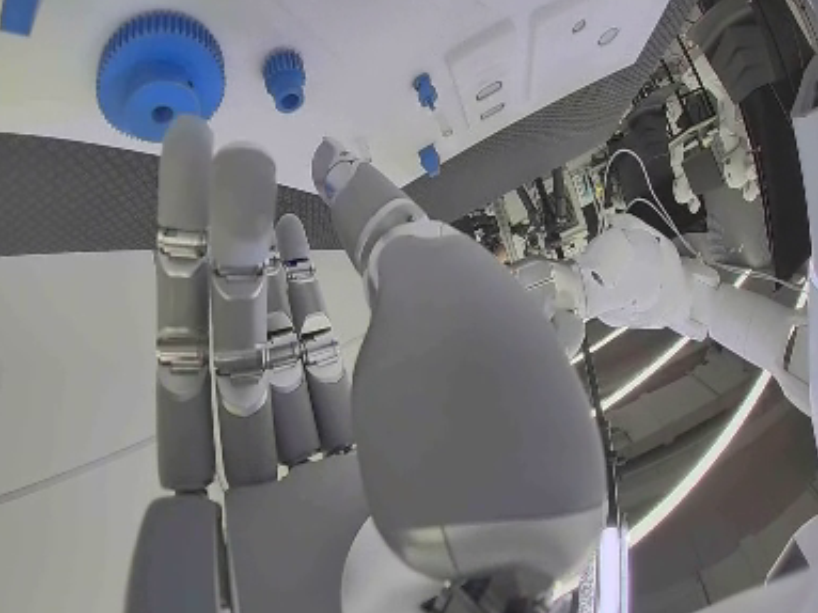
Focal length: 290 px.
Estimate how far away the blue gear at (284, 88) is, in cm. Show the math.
Actual size ~ 2.7 cm
Endpoints: (284, 50), (284, 112)
Apparent size = 112 - 50 = 62 px
Distance from the camera = focal length * actual size / apparent size = 290 * 2.7 / 62 = 12.6 cm
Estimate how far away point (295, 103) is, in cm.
13.7
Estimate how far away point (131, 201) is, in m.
0.172
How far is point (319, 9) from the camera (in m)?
0.110
